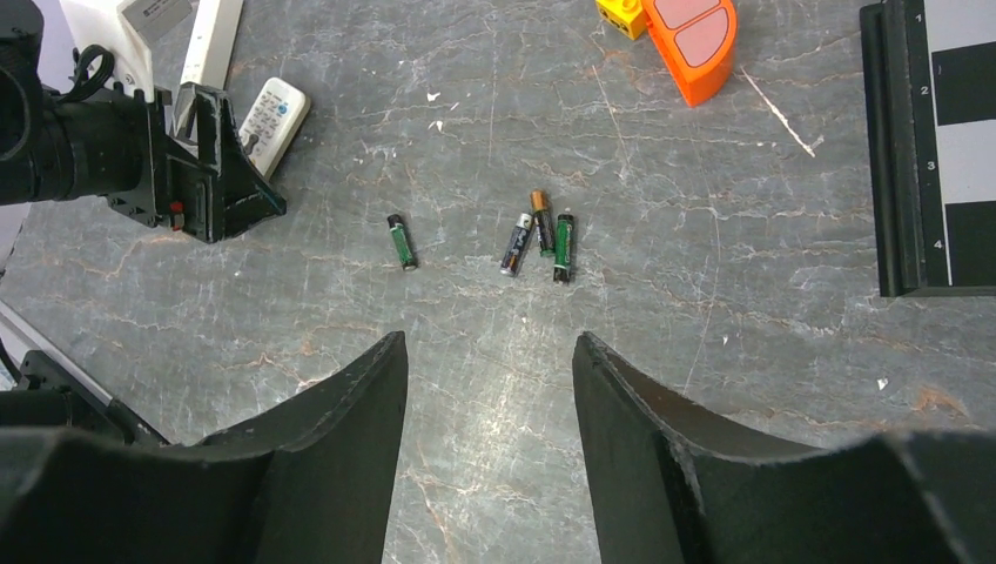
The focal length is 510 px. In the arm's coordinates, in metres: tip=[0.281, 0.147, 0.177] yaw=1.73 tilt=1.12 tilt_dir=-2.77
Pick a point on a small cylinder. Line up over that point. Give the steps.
Small cylinder: pixel (399, 234)
Where the gripper would land: (605, 359)
Gap right in the image ≈ -0.141 m
Gap up in the image ≈ 0.091 m
Image right, in the arm's axes = (cos(yaw), sin(yaw)) = (cos(1.73), sin(1.73)) = (-0.159, 0.987)
Image up, in the arm's axes = (-sin(yaw), cos(yaw)) = (-0.987, -0.159)
Move = gap right × image right + gap up × image up = -0.141 × (-0.159, 0.987) + 0.091 × (-0.987, -0.159) = (-0.067, -0.154) m
Target = tip + move = (0.281, 0.147) + (-0.067, -0.154) = (0.214, -0.007) m
Distance to move = √((-0.067)² + (-0.154)²) = 0.168 m
Already lined up (within 0.02 m)? 0.168 ≥ 0.02, so no
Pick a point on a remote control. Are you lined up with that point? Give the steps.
Remote control: pixel (275, 118)
Where the gripper would land: (605, 359)
Gap right in the image ≈ -0.256 m
Gap up in the image ≈ 0.198 m
Image right, in the arm's axes = (cos(yaw), sin(yaw)) = (cos(1.73), sin(1.73)) = (-0.159, 0.987)
Image up, in the arm's axes = (-sin(yaw), cos(yaw)) = (-0.987, -0.159)
Move = gap right × image right + gap up × image up = -0.256 × (-0.159, 0.987) + 0.198 × (-0.987, -0.159) = (-0.155, -0.284) m
Target = tip + move = (0.281, 0.147) + (-0.155, -0.284) = (0.126, -0.137) m
Distance to move = √((-0.155)² + (-0.284)²) = 0.324 m
Lined up (within 0.02 m)? 0.324 ≥ 0.02, so no
